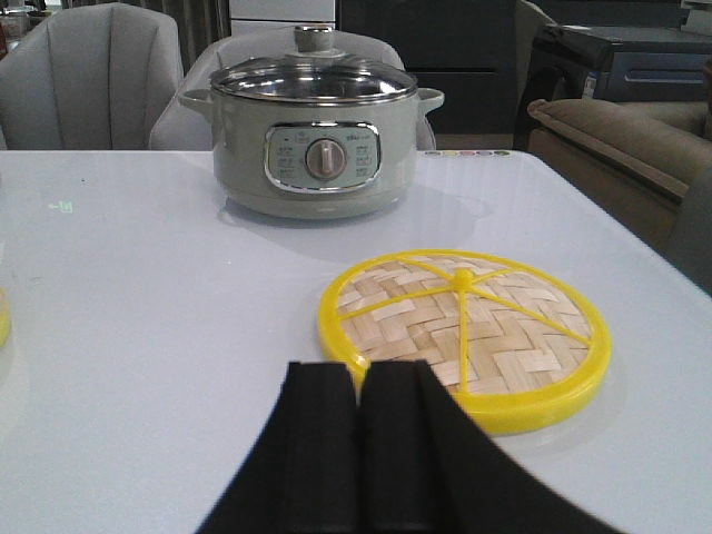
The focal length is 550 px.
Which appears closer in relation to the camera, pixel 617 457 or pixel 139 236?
pixel 617 457

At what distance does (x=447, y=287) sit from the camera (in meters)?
0.418

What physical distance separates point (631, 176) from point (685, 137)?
12.9cm

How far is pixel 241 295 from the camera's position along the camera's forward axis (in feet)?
1.570

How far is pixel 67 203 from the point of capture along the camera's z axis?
2.127 feet

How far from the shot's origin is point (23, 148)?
1.391 metres

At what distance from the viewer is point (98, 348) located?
1.337ft

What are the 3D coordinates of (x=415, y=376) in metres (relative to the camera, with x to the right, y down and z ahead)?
(0.013, 0.025, 0.113)

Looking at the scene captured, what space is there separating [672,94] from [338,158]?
5.340ft

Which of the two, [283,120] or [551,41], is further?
[551,41]

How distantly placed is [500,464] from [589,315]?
38.0 cm

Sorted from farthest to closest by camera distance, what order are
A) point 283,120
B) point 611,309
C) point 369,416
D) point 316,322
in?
point 283,120 → point 611,309 → point 316,322 → point 369,416

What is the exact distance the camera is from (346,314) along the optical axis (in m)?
0.414

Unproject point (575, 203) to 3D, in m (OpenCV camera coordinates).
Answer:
(0.283, -0.065, 0.698)

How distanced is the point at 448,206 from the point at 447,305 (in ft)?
0.967

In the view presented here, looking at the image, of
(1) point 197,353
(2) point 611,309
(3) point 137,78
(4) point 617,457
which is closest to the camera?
(4) point 617,457

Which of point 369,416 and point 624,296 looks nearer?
point 369,416

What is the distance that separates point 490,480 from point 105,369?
1.205 feet

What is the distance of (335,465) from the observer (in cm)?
8.6

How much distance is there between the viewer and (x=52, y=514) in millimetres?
284

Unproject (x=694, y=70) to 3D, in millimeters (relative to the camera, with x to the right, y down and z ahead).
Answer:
(1073, -575, 1731)

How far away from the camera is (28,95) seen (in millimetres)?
1345

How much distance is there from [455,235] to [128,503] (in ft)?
1.364
